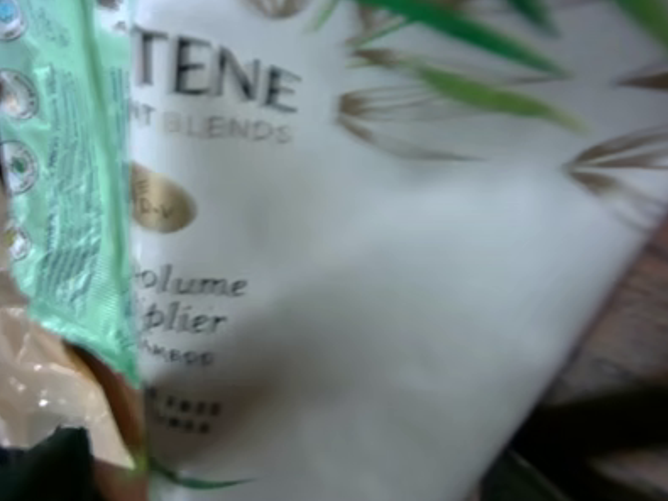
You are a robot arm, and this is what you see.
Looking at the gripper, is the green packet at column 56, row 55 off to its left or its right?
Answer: left
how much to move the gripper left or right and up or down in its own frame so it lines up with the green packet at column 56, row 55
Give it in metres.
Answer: 0.046 to the left and 0.063 up
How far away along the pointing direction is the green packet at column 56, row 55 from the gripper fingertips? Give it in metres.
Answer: 0.045
